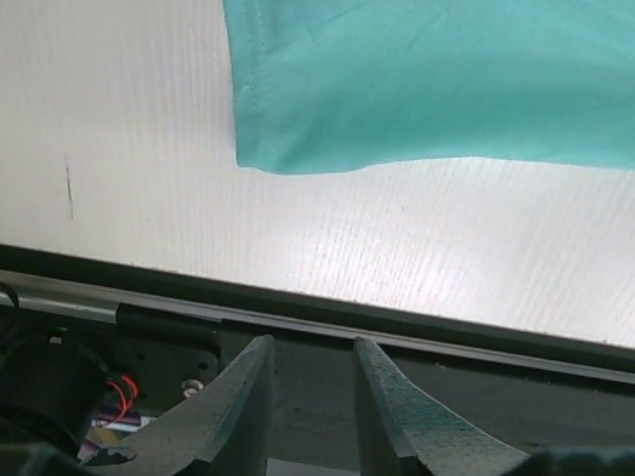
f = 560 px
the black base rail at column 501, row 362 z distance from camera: 347mm
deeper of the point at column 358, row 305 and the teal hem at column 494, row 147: the point at column 358, row 305
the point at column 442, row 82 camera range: 246mm
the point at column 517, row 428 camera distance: 378mm
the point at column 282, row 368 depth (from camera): 360mm
